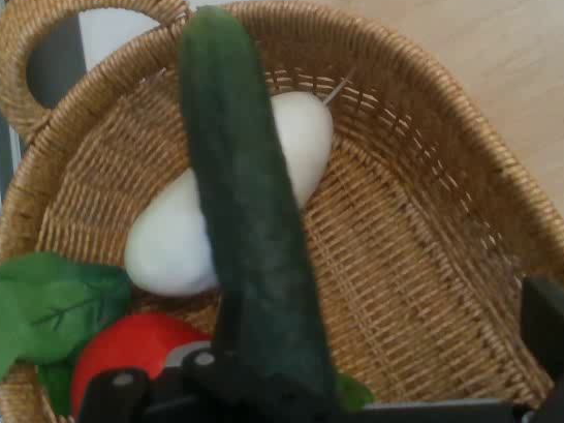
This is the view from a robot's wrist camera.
From the viewpoint of this photo, the white egg-shaped vegetable near <174, 245> is twenty-nine centimetres away.
As far as I can tell, the red tomato near <132, 356> is twenty-eight centimetres from the camera.
The distance from the camera to the green leaf near <38, 314> comes out to thirty-one centimetres.
Seen from the camera, pixel <386, 9> lies at a depth of thirty-three centimetres.
From the lens, pixel <552, 307> is about fifteen centimetres away.
The estimated depth of pixel <95, 128> from the camera is thirty-three centimetres.
The depth of pixel <181, 161> is thirty-five centimetres.
As far as I can tell, pixel <487, 342> is twenty-nine centimetres from the camera.
